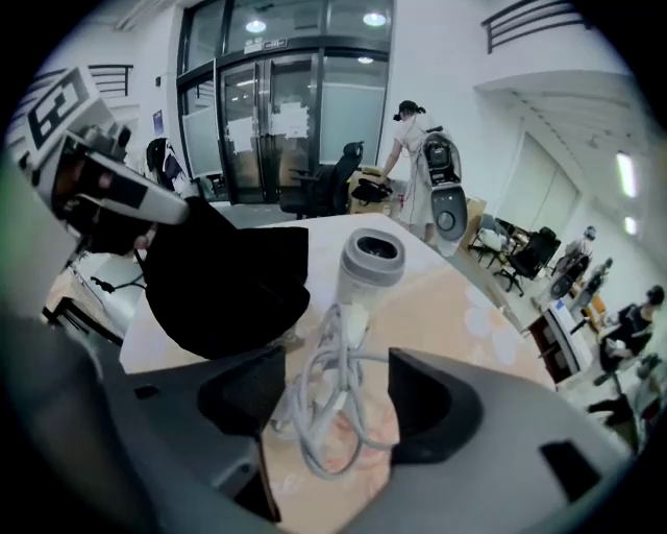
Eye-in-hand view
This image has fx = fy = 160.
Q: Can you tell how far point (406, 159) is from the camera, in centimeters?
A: 177
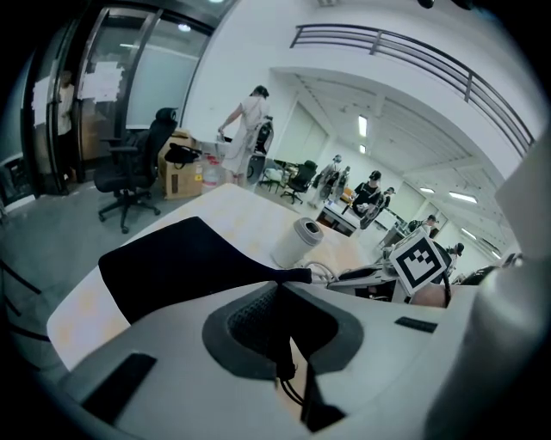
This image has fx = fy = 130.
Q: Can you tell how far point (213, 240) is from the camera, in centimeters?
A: 28
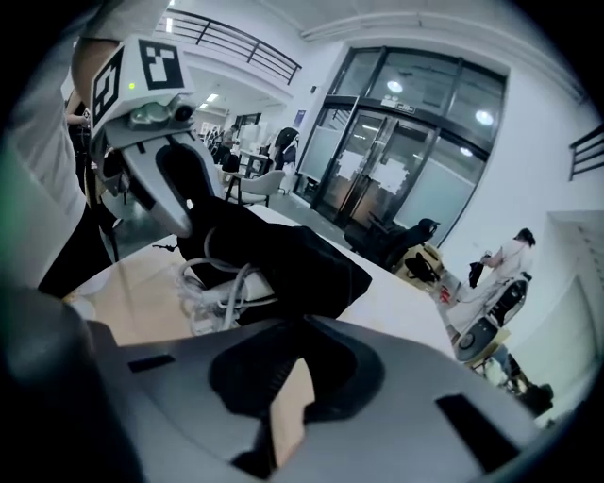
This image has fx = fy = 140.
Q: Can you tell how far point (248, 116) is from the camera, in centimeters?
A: 387
